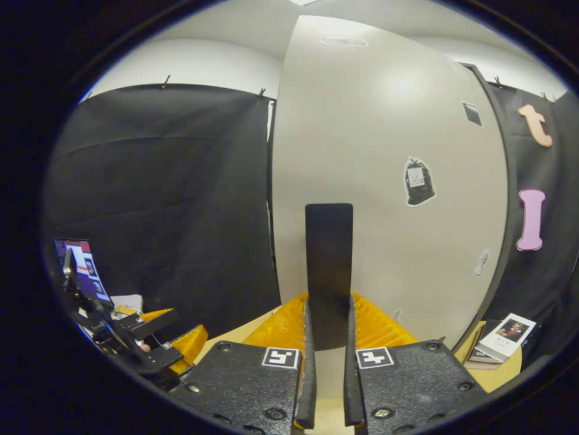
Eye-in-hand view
Q: How far would I have to move to get from the door handle seen at 329,272 to the point at 248,113 in a straight line? Measure in mm.
A: 744
Q: distance from camera to the point at 365,352? Measure in mm.
A: 57
Q: How far away does the door handle seen at 329,272 sit from the point where this was shot? Measure in mm.
A: 116
Q: Which of the two, the point at 205,266 or the point at 341,173, is further from the camera?
A: point at 205,266
Q: Which of the point at 184,308 and the point at 324,253 is at the greater distance from the camera?
A: point at 184,308
